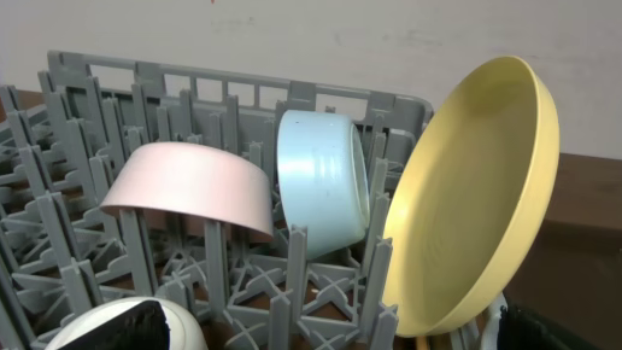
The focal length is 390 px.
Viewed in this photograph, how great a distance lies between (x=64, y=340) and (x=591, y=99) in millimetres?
676

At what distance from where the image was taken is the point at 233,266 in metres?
0.320

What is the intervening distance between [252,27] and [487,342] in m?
0.507

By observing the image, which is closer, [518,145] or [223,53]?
[518,145]

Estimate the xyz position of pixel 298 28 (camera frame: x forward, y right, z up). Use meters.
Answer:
(0.560, -0.017, 0.206)

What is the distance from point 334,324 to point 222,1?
18.31 inches

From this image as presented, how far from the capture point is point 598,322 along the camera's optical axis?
305 millimetres

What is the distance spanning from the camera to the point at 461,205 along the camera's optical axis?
10.78 inches

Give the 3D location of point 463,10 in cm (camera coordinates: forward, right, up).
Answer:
(52.3, 20.6, 22.2)

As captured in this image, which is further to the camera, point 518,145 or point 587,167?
point 587,167

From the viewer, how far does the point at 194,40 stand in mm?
583

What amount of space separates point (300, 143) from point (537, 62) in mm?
447

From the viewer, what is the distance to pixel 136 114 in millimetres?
476

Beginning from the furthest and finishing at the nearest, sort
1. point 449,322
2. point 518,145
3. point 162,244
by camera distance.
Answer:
point 162,244 > point 518,145 > point 449,322

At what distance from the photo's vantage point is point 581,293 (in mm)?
332

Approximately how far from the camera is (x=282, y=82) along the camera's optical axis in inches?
18.62

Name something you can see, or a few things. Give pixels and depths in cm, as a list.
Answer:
- plate (471, 211): 25.7 cm
- cup (200, 343): 16.1 cm

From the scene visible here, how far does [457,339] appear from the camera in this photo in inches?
8.79
